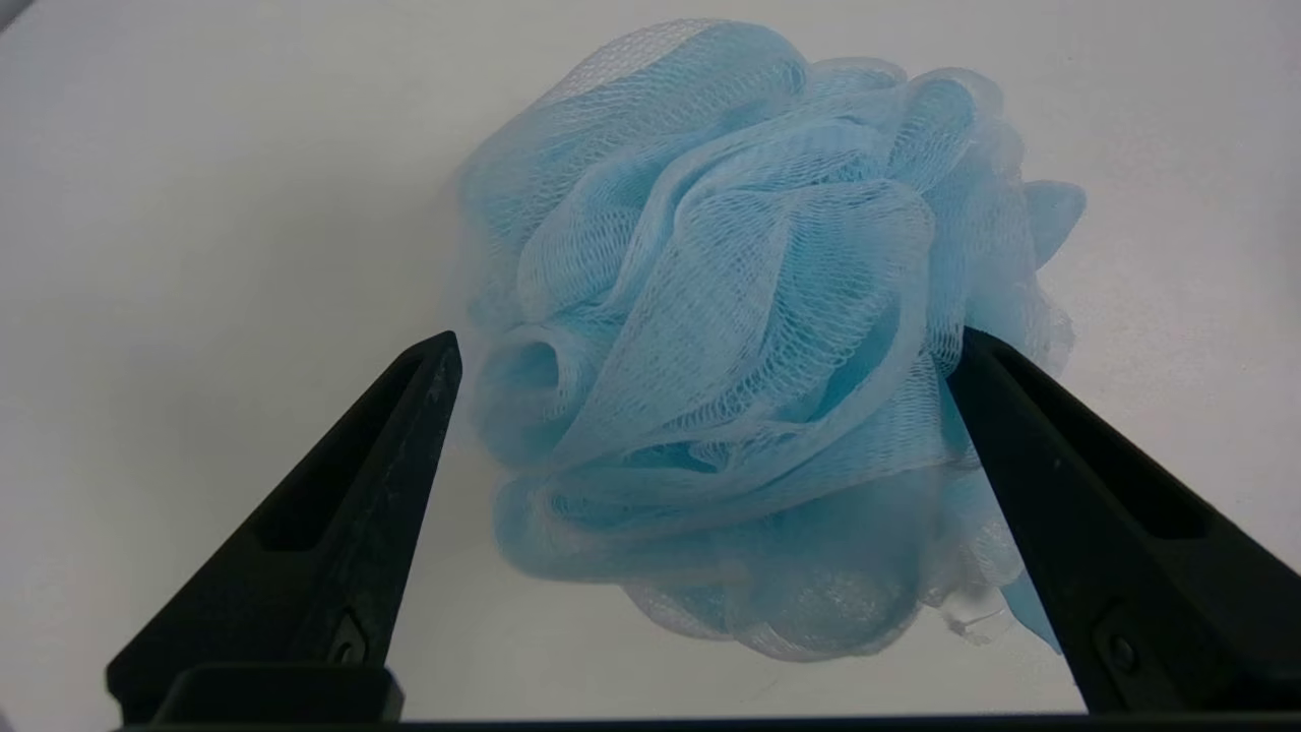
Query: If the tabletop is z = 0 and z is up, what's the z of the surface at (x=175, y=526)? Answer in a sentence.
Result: The surface at (x=175, y=526) is 0.0 inches above the tabletop.
